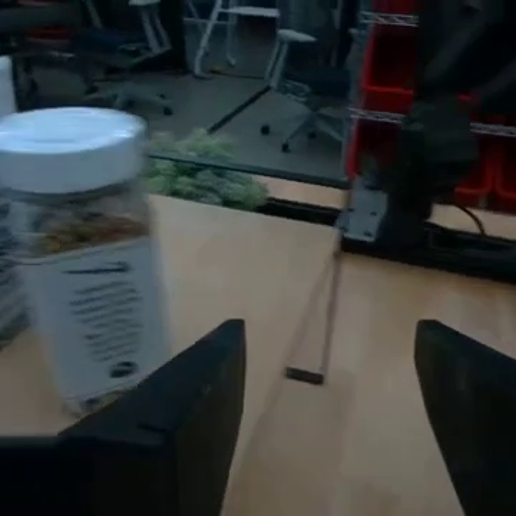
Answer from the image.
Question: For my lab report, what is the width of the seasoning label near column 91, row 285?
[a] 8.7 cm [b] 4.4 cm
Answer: [b]

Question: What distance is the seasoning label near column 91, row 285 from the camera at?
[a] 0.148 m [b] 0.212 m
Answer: [a]

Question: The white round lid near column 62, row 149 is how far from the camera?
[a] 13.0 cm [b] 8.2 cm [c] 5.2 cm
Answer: [a]

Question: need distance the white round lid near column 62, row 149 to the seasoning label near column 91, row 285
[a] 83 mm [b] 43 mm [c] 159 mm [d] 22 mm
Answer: [b]

